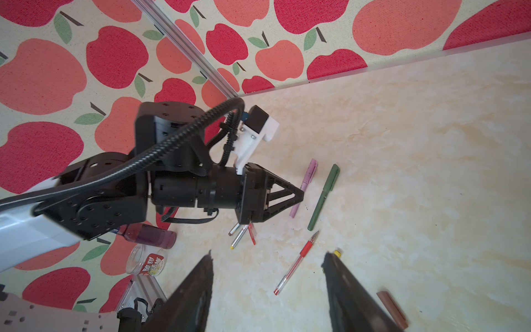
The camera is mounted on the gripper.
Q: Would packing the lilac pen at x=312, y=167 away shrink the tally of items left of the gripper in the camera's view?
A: no
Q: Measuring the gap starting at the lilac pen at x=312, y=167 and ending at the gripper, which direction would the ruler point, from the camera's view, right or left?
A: left
